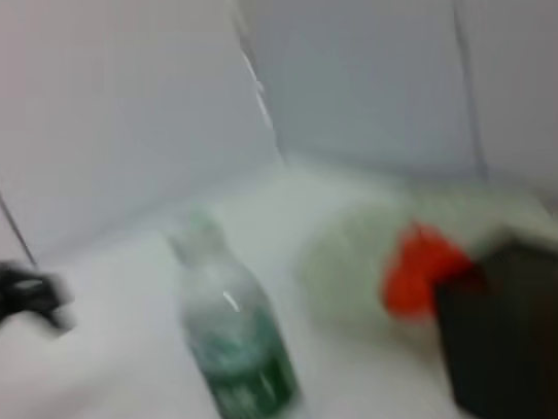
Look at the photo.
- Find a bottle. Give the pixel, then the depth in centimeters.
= column 233, row 337, 39 cm
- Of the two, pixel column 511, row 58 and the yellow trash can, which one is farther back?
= no yellow trash can visible
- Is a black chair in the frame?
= no
